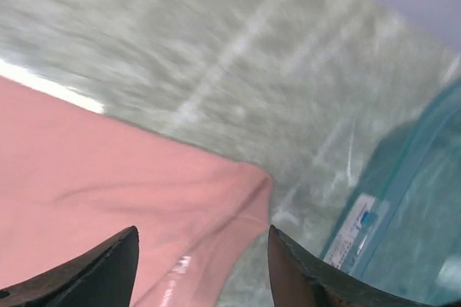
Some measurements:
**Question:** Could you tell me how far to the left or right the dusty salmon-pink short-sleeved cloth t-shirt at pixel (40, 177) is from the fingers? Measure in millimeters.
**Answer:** left: 129 mm

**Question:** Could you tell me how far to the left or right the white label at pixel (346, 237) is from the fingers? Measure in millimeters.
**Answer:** right: 109 mm

